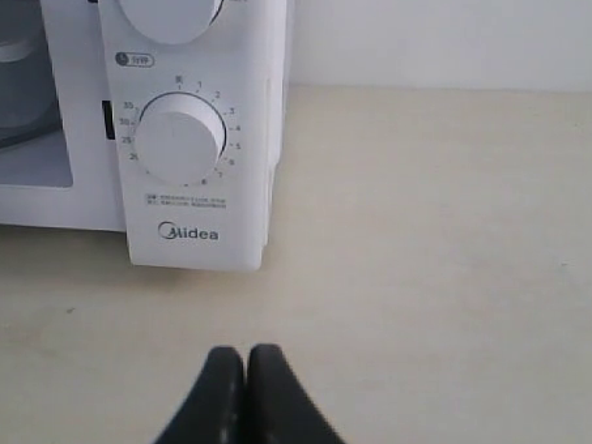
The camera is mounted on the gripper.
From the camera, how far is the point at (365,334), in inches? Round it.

15 in

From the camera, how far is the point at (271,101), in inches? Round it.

14 in

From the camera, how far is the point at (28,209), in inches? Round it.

17 in

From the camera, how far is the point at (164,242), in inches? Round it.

15 in

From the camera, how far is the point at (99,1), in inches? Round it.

12 in

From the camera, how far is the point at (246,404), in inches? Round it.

4 in

